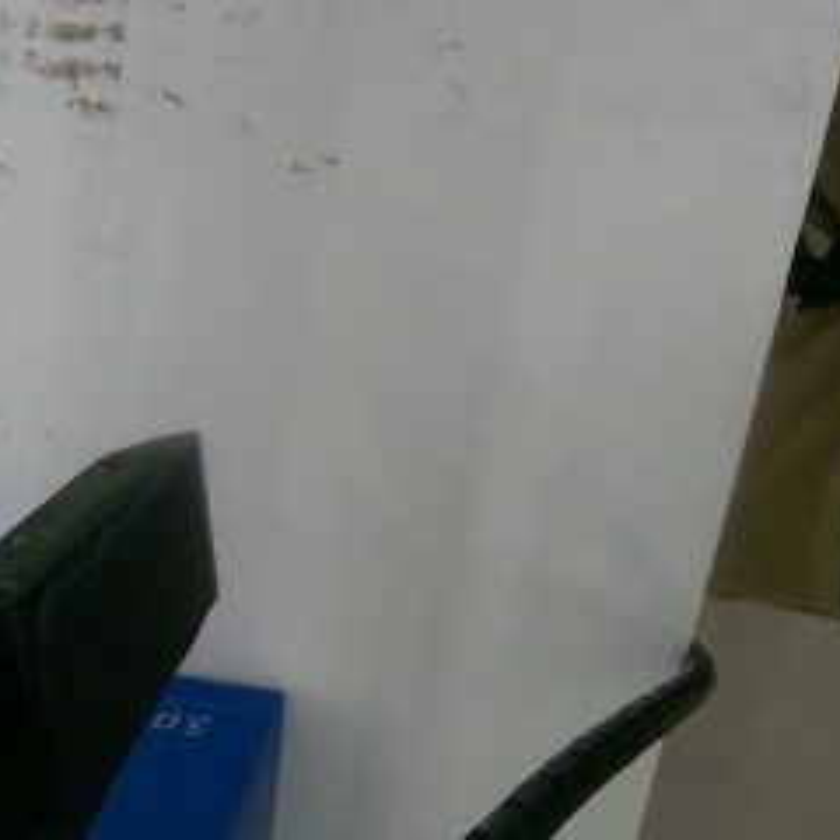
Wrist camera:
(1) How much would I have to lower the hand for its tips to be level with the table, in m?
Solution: 0.145
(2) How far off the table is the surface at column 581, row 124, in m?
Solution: 0.000
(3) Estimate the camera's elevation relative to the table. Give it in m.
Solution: 0.255
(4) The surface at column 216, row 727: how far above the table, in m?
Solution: 0.025
